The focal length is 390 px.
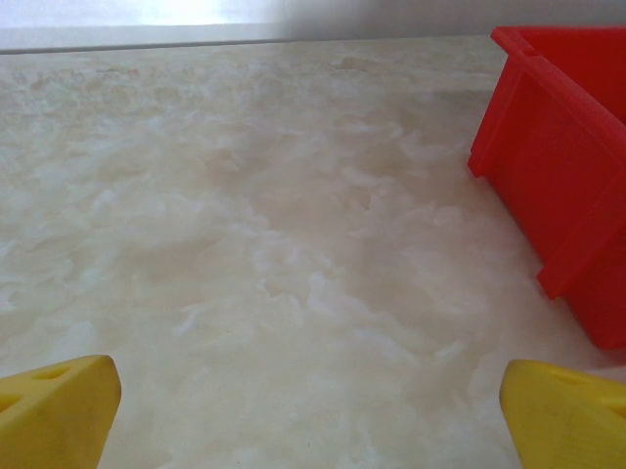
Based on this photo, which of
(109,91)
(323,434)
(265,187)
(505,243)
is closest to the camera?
(323,434)

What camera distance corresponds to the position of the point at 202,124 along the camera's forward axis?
0.934 ft

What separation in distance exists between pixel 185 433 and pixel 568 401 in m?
0.128

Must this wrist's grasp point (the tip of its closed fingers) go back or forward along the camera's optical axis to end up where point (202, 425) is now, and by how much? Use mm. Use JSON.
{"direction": "forward", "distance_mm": 53}

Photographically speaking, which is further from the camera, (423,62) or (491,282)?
(423,62)

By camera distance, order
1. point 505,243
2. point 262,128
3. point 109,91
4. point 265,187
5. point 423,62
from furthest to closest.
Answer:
1. point 423,62
2. point 109,91
3. point 262,128
4. point 265,187
5. point 505,243

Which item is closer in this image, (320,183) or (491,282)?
(491,282)

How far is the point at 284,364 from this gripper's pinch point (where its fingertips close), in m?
0.073

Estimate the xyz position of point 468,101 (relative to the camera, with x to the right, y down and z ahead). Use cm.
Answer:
(13.2, -11.2, 31.3)

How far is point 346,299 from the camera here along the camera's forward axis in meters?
0.186

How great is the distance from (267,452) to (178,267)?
0.100 m

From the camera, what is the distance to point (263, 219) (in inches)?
8.68

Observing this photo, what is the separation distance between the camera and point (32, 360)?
0.536ft

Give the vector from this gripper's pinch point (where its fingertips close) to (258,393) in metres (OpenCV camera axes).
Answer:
(-0.020, 0.029, 0.062)

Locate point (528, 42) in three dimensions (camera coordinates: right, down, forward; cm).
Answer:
(11.9, -10.4, 20.3)

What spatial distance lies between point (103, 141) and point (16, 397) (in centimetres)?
24.0

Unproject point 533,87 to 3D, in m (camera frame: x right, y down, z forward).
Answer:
(0.112, -0.074, 0.188)

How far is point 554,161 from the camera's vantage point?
0.184 m

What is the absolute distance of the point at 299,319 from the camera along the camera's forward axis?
17.8 cm

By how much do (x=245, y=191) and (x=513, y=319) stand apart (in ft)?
0.526

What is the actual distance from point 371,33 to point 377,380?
0.381 meters

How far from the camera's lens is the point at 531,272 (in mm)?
198

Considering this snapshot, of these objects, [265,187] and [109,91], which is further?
[109,91]

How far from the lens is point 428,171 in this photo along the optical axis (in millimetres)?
251

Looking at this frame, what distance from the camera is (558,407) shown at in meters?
0.075

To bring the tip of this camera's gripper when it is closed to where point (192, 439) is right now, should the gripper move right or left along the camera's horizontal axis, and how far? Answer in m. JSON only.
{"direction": "left", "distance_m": 0.044}

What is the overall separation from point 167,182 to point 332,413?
169 mm
